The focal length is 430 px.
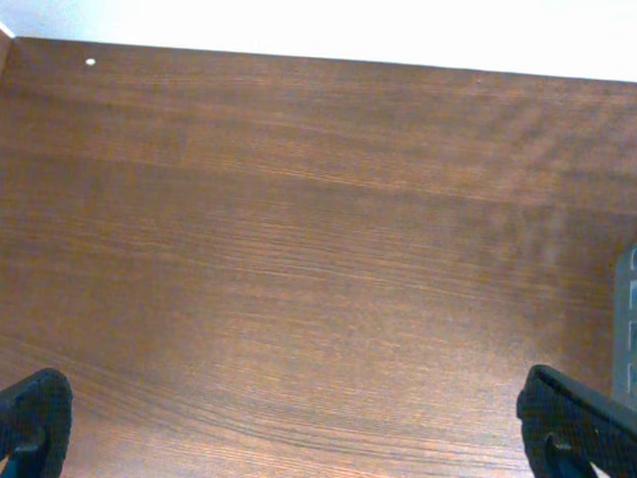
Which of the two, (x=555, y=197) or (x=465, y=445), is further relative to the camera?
(x=555, y=197)

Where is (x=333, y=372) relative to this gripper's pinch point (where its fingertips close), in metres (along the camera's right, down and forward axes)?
(0.017, 0.099, 0.334)

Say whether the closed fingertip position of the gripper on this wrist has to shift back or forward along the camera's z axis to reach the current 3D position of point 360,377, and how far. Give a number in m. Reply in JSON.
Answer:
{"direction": "forward", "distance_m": 0.332}

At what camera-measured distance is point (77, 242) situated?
1.562 ft

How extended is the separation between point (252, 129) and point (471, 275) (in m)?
0.285

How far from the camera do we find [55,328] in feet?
1.503

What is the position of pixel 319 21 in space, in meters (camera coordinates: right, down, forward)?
(0.000, -0.224, 0.443)

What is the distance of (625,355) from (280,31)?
46.7cm

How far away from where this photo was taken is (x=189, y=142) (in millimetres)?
491

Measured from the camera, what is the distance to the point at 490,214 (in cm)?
45.0

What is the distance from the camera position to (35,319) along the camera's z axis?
462mm

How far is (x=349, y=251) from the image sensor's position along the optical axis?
1.486 ft

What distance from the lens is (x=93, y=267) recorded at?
469 mm

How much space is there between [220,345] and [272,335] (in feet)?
0.180

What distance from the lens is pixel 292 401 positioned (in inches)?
16.80

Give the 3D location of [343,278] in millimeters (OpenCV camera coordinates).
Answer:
(25, 41, 448)

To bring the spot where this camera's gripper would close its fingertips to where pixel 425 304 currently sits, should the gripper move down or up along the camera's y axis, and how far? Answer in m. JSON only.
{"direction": "down", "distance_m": 0.032}

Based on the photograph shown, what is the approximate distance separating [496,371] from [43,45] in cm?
64.8

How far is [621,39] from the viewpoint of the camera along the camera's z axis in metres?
0.408

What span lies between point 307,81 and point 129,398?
0.395 metres

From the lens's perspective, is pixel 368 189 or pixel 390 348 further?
pixel 368 189

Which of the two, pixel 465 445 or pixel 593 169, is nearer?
pixel 465 445

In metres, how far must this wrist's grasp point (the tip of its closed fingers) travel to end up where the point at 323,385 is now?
0.351

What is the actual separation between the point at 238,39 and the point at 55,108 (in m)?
0.239

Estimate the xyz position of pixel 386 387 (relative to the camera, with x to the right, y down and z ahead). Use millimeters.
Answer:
(67, 145, 423)
